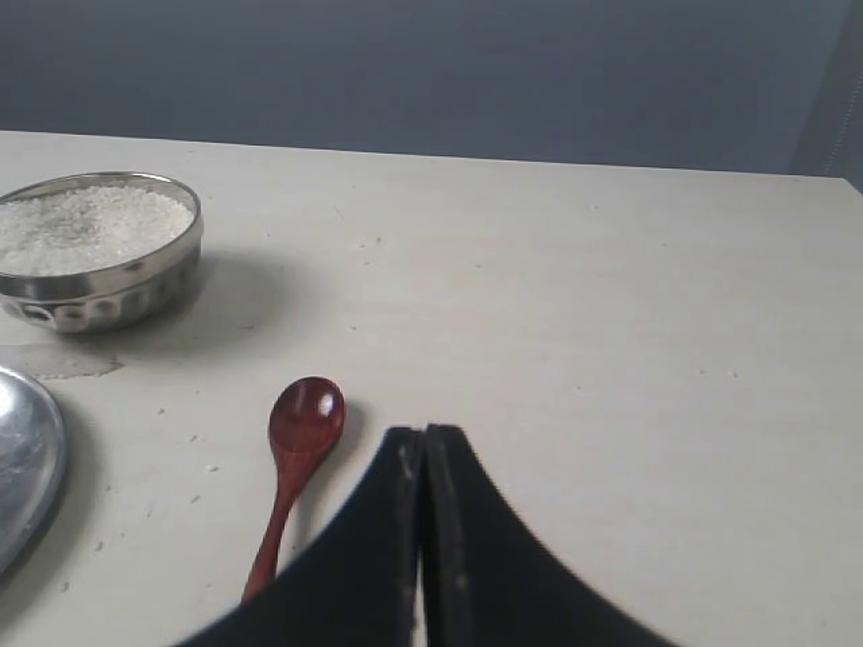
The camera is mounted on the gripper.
If this photo were rotated 180 degrees, which side would the steel bowl @ x=97, y=254 be on, right or left? Format: JSON
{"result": "right"}
Of two statements, 'the dark red wooden spoon @ x=295, y=458 is left of the centre' and 'the dark red wooden spoon @ x=295, y=458 is right of the centre', which is true, the first or the second? Format: JSON
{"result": "the first"}
